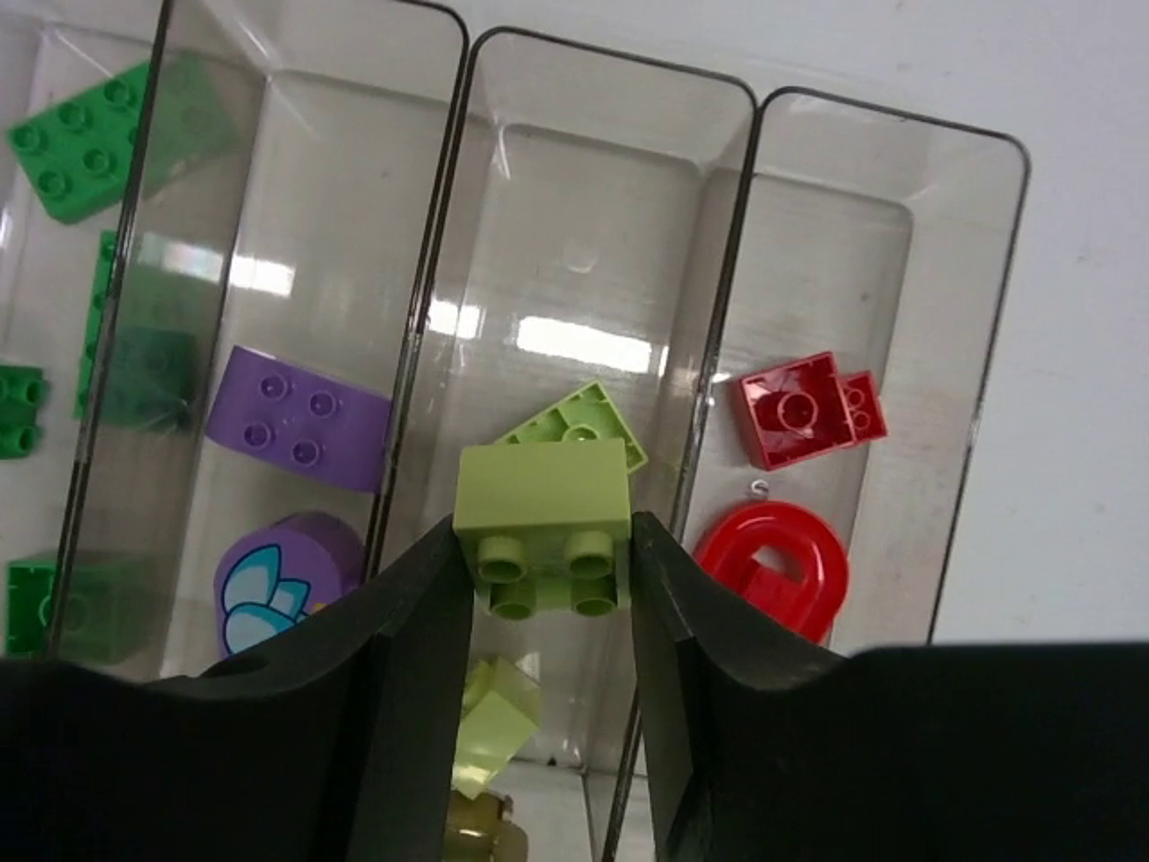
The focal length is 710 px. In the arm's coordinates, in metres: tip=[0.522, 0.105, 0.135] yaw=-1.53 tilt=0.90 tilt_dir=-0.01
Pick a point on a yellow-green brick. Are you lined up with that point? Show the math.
Yellow-green brick: at (544, 503)
Spot straight below the gripper: (553, 527)
Error right in the image ≈ -0.002 m
Error up in the image ≈ 0.007 m
Image right, in the arm's axes = (cos(yaw), sin(yaw)) = (cos(-1.53), sin(-1.53)) = (0.041, -0.999)
Image up, in the arm's axes = (-sin(yaw), cos(yaw)) = (0.999, 0.041)
Move = error right × image right + error up × image up = -0.002 × (0.041, -0.999) + 0.007 × (0.999, 0.041) = (0.007, 0.002) m
New position = tip + move = (0.522, 0.105) + (0.007, 0.002) = (0.529, 0.107) m
Distance to move = √(0.007² + 0.002²) = 0.007 m
Lined up (within 0.02 m)? 0.007 < 0.02, so yes
